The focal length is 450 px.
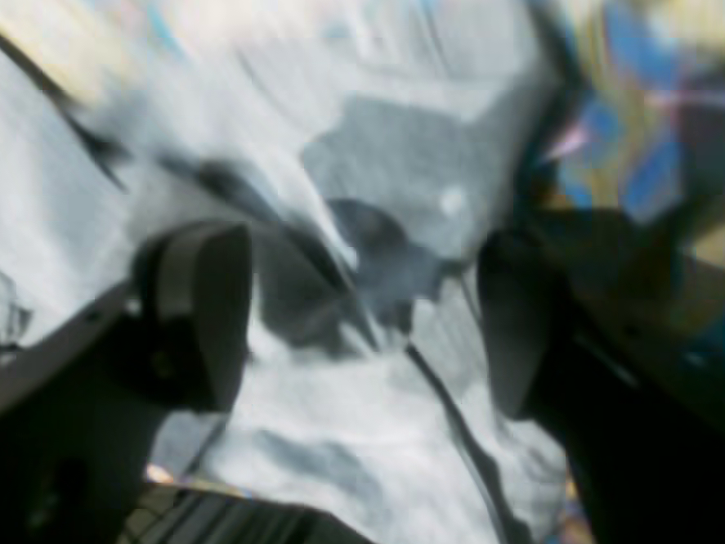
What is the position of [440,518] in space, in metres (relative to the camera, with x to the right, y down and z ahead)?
(0.033, 0.104, 0.187)

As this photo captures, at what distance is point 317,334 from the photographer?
180mm

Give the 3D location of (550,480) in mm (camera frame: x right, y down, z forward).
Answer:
(69, 76, 163)

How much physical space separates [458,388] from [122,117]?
0.172 m

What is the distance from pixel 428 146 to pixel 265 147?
0.198 feet

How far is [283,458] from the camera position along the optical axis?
0.212m

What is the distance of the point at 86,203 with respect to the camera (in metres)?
0.209

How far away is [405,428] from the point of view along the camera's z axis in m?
0.180

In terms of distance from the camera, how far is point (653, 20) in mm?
110

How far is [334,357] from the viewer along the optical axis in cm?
18.0

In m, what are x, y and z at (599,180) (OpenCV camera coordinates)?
(0.066, -0.025, 0.126)

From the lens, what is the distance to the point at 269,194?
16.8 centimetres

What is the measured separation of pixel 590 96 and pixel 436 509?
163 millimetres

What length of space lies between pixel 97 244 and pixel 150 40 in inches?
3.95

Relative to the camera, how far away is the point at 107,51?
0.577ft

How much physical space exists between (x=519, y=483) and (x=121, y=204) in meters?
0.203

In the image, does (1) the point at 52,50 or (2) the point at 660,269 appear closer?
(2) the point at 660,269

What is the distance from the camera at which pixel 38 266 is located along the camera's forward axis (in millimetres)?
238

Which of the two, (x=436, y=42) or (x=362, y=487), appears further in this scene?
(x=362, y=487)
